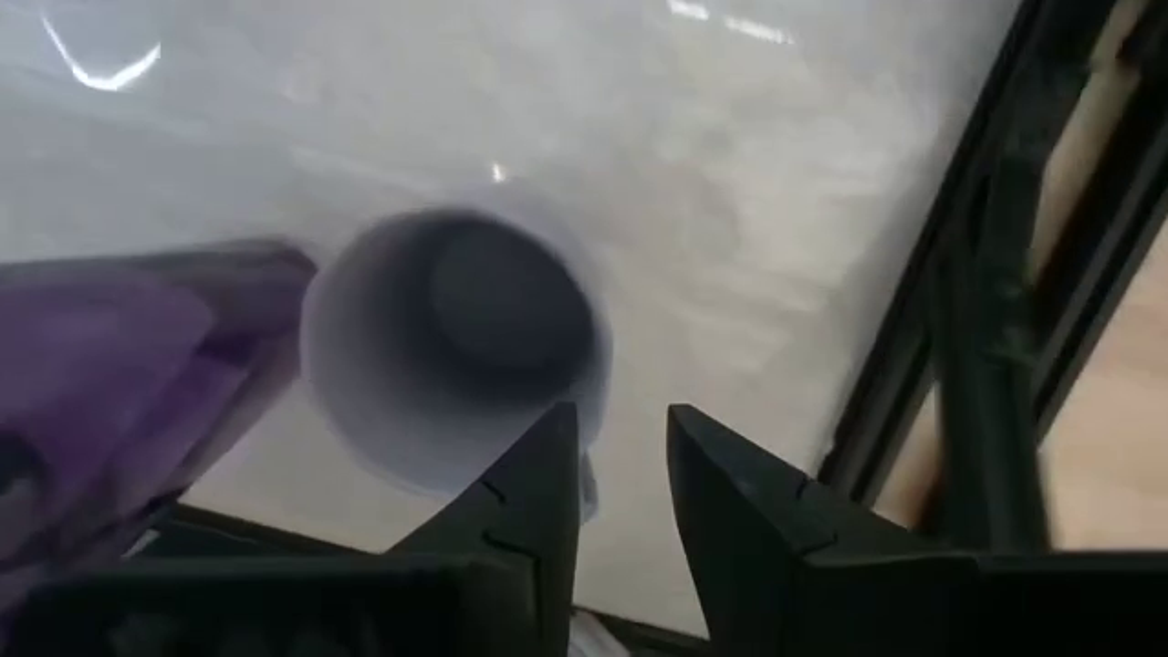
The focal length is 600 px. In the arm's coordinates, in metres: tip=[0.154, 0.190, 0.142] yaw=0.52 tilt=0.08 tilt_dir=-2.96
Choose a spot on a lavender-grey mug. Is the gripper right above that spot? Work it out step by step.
Lavender-grey mug: pixel (453, 347)
Going straight down, the gripper lands at: (629, 255)
Offset right in the image ≈ -0.077 m
Offset up in the image ≈ -0.041 m
Image right, in the arm's axes = (cos(yaw), sin(yaw)) = (cos(0.52), sin(0.52)) = (0.868, 0.497)
Image up, in the arm's axes = (-sin(yaw), cos(yaw)) = (-0.497, 0.868)
Move = offset right × image right + offset up × image up = -0.077 × (0.868, 0.497) + (-0.041) × (-0.497, 0.868) = (-0.046, -0.074) m
Target = tip + move = (0.154, 0.190) + (-0.046, -0.074) = (0.108, 0.116) m
Length of the move = √((-0.046)² + (-0.074)²) = 0.087 m
Lined up (within 0.02 m)? 0.087 ≥ 0.02, so no
